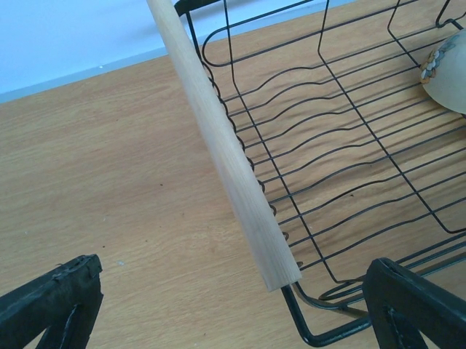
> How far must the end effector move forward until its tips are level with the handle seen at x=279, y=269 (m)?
0.026m
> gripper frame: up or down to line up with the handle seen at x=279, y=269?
Down
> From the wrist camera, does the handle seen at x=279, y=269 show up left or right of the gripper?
Right
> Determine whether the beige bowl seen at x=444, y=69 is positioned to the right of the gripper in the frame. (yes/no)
Yes
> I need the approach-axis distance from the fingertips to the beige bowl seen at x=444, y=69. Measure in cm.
30.6cm
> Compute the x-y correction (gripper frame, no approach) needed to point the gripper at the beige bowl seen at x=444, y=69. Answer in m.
0.261m to the right / 0.034m up
